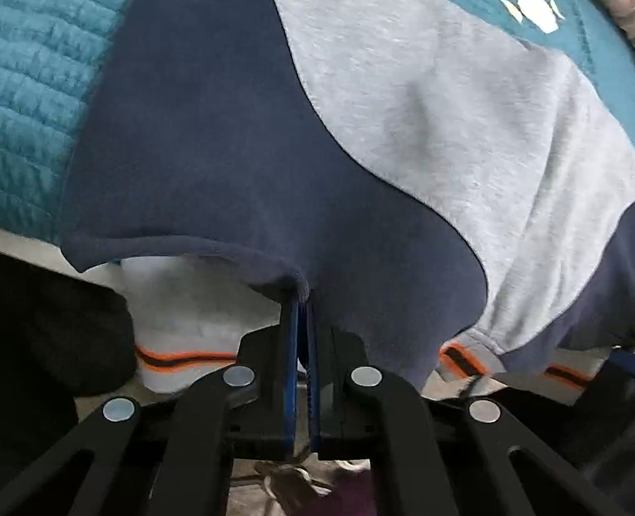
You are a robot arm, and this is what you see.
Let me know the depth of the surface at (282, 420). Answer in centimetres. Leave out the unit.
7.2
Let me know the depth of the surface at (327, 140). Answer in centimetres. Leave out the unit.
17.6
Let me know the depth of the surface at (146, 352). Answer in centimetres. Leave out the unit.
16.7
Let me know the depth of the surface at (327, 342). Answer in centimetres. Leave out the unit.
9.6
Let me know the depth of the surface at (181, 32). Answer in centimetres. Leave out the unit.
14.7
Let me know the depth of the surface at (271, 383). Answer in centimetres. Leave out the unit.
8.2
